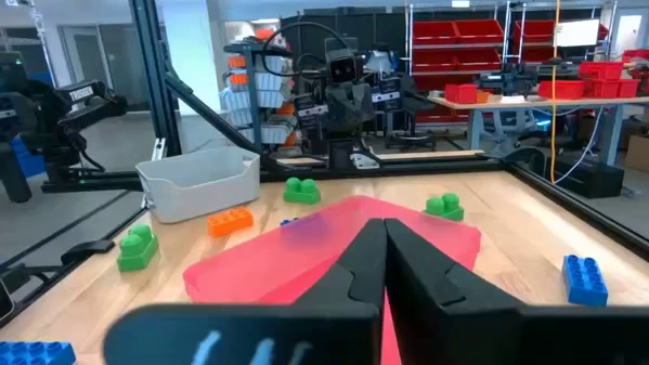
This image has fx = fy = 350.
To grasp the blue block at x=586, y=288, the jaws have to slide right.
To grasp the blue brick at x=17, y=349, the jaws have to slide left.
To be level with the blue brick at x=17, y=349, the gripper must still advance 12.6 centimetres.
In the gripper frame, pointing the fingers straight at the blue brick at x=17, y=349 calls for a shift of 28.8 centimetres to the left and 18.6 centimetres down.
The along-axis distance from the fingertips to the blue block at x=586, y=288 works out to 18.9 centimetres.
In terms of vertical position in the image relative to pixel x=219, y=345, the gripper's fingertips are further up.
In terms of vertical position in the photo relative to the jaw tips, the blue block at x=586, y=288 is further down.
